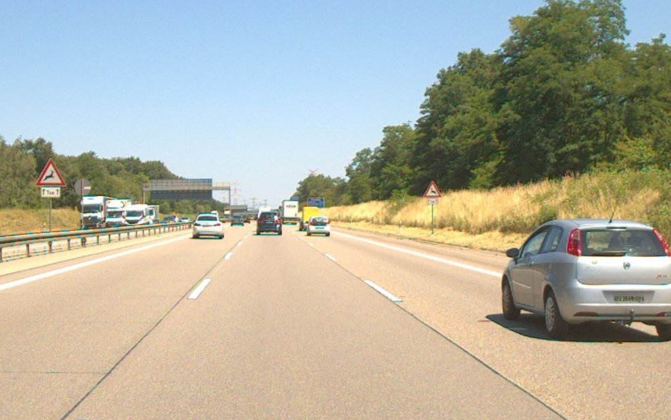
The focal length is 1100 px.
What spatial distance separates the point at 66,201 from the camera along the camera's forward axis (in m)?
42.4

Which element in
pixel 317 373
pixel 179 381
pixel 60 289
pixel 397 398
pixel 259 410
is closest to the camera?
pixel 259 410

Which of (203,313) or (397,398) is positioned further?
(203,313)

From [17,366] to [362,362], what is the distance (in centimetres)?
344

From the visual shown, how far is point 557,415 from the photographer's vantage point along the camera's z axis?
8514 millimetres

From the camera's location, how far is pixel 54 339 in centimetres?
1306

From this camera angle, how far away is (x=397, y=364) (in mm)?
11263

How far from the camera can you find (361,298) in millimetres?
20147

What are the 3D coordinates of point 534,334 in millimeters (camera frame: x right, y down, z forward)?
(2556, 1531, 14343)

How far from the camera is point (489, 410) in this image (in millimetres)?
8624

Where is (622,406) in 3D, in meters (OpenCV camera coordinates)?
(2.30, 1.50, 8.95)

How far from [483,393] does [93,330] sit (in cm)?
645

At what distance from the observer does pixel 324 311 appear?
17.3m

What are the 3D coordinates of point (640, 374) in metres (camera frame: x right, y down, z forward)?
(2.96, 1.52, 10.83)

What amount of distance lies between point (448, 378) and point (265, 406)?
2.33 metres

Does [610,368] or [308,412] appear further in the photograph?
[610,368]

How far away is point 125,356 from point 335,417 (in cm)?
393

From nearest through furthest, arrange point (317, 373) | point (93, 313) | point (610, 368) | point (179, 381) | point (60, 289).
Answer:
point (179, 381) < point (317, 373) < point (610, 368) < point (93, 313) < point (60, 289)

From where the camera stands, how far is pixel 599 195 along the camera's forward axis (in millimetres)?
44923

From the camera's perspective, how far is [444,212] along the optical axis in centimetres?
7524

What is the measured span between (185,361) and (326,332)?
3.26 metres

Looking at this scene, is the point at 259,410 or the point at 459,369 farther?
the point at 459,369

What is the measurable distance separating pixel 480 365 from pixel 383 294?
9794mm
